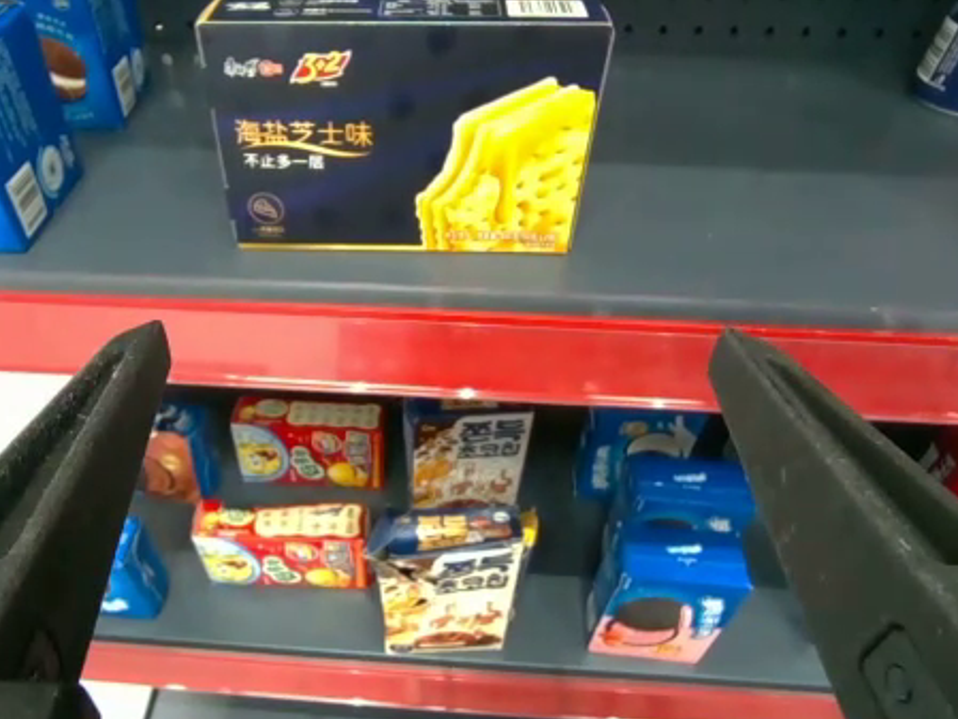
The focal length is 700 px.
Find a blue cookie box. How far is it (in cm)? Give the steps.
Position in the image: (139, 583)
Edges: (129, 618), (150, 538)
Size in pixels = √((150 − 129)² + (618 − 538)²) = 83 px
Physical size ≈ 7.4 cm
Distance from the camera = focal length × physical size / size in pixels = 700 × 7.4 / 83 = 62.4 cm
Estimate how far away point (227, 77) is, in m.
0.275
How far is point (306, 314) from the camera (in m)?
0.295
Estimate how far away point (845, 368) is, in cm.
28.2
